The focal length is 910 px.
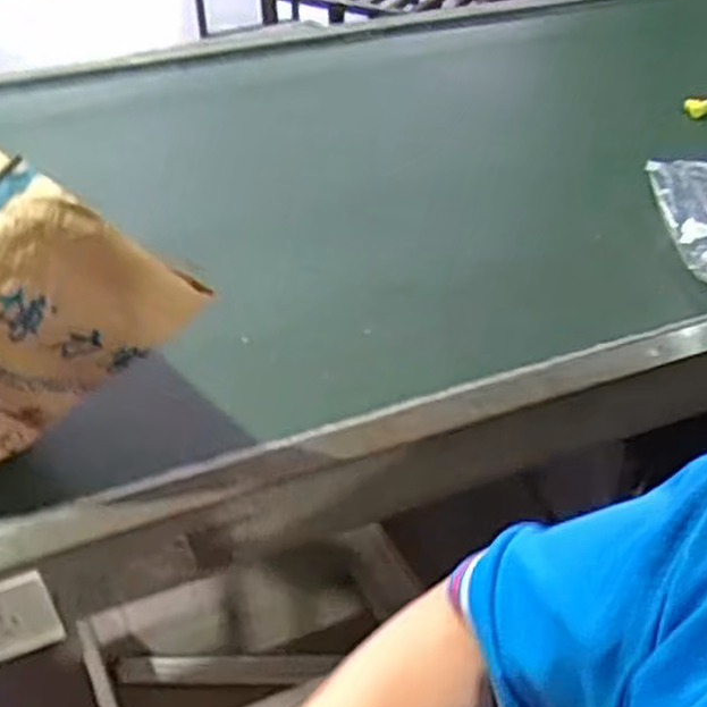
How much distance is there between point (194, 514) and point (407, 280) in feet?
1.581

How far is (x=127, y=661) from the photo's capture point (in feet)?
5.620

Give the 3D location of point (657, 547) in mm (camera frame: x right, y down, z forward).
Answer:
(105, 67, 305)

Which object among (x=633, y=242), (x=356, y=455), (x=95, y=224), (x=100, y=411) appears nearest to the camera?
(x=95, y=224)

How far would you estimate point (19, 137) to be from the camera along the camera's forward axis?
1.657m

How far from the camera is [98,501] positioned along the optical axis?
83.8 cm

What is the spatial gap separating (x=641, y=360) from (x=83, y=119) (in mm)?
1134

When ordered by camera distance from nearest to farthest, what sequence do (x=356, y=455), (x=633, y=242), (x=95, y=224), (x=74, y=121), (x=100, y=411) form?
(x=95, y=224), (x=356, y=455), (x=100, y=411), (x=633, y=242), (x=74, y=121)

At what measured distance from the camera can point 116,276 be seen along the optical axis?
0.797 m

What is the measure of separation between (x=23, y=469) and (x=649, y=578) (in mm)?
808

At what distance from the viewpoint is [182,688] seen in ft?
5.552

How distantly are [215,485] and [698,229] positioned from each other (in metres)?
0.707

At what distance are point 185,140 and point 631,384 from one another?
1022 mm

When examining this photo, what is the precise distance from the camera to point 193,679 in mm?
1712

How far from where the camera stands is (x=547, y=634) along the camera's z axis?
0.335 meters

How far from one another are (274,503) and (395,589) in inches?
30.25

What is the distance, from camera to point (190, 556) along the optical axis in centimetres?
85.8

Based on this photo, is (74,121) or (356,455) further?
(74,121)

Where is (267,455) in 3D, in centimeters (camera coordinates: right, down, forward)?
(-8.4, 10.0, 88.6)

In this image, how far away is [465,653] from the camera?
375mm

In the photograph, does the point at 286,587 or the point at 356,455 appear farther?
the point at 286,587

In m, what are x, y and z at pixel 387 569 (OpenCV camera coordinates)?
(0.059, 0.374, 1.557)

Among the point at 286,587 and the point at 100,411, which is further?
the point at 286,587
